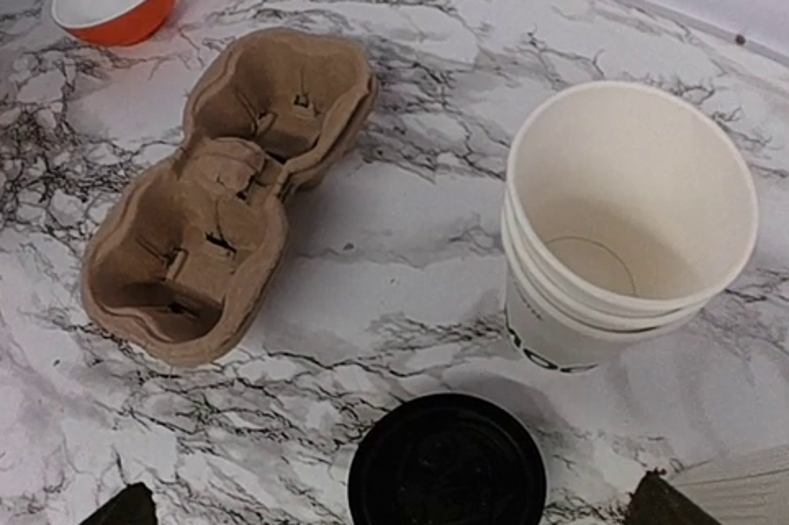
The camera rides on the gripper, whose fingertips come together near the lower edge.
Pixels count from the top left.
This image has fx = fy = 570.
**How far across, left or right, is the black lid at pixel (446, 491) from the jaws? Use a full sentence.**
The left/right gap between the gripper fingers and the black lid at pixel (446, 491) measures 1.1 inches right.

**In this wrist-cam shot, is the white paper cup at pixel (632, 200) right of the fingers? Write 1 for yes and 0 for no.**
1

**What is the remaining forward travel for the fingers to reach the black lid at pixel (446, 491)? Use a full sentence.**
Looking down the gripper's axis, the fingertips are behind the black lid at pixel (446, 491) by 4.4 inches.

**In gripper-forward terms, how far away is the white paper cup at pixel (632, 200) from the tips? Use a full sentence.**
Along the tool axis, the white paper cup at pixel (632, 200) sits beyond the tool tip by 6.1 inches.

